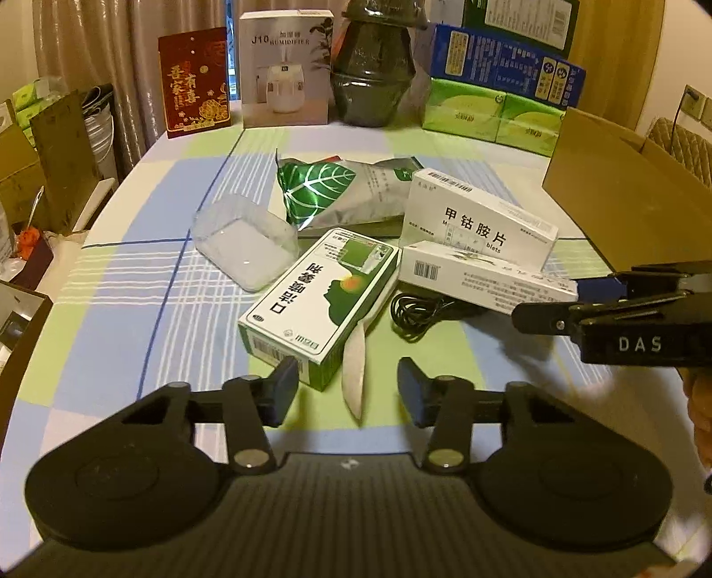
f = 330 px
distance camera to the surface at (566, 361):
8.1 inches
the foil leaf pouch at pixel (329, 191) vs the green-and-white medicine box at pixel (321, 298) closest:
the green-and-white medicine box
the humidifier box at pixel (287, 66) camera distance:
15.6 inches
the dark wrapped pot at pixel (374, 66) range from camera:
15.8 inches
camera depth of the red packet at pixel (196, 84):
15.0 inches
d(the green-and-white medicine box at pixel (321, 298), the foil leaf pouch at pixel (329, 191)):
3.8 inches
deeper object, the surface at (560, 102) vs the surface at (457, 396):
the surface at (560, 102)
